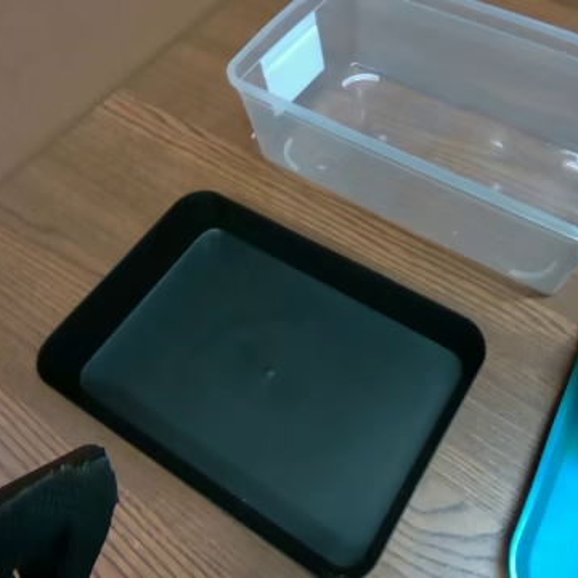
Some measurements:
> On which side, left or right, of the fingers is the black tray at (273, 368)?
I'm going with left.
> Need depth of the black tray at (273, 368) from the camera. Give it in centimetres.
Somewhere near 39.1 centimeters.
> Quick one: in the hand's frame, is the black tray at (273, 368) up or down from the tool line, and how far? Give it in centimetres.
You'd move 15.2 centimeters down.
